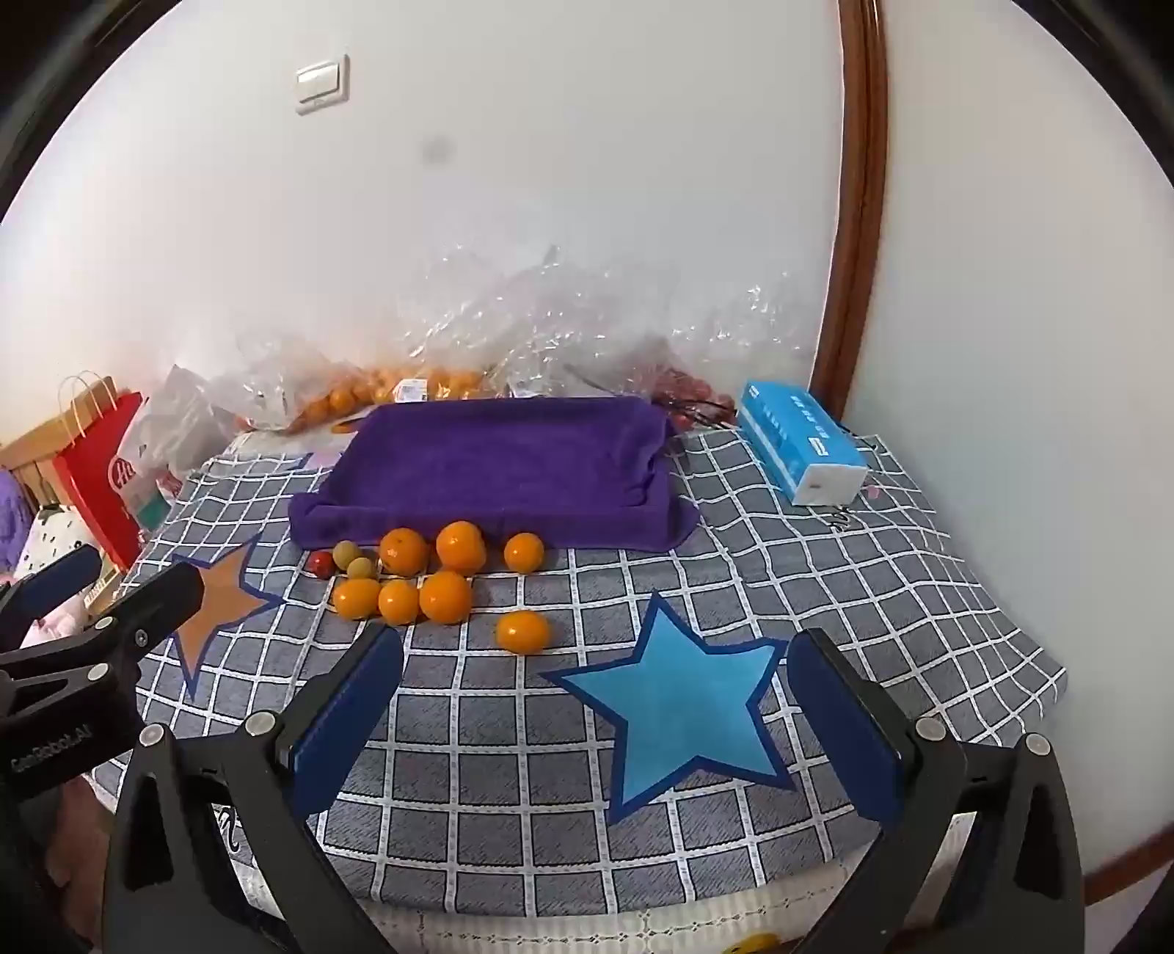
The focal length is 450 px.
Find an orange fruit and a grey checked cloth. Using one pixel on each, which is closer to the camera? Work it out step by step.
Orange fruit: at (446, 594), depth ≈ 31.0 cm
Grey checked cloth: at (470, 803), depth ≈ 21.4 cm
Depths: 21.4 < 31.0
Closer to the camera: grey checked cloth
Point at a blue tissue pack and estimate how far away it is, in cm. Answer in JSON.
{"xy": [808, 459], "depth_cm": 39.3}
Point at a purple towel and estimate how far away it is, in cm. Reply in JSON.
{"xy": [577, 472], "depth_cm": 46.1}
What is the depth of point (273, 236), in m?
0.47
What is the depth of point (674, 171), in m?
0.50
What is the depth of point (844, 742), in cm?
7.0
